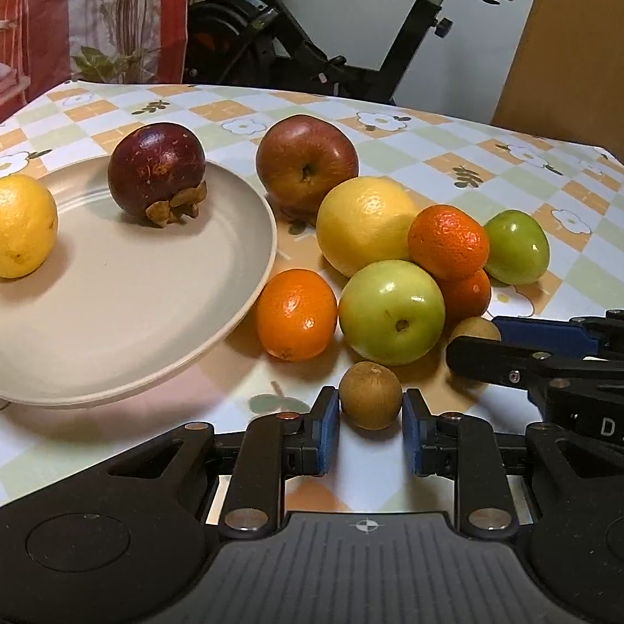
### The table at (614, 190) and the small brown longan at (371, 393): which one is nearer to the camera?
The small brown longan.

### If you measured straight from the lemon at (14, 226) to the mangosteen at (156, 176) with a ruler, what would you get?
8.4cm.

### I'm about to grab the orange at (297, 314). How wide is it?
3.5cm.

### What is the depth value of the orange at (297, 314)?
16.7cm.

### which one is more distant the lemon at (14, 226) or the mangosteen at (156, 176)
The mangosteen.

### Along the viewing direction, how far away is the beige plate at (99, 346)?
16.0cm.

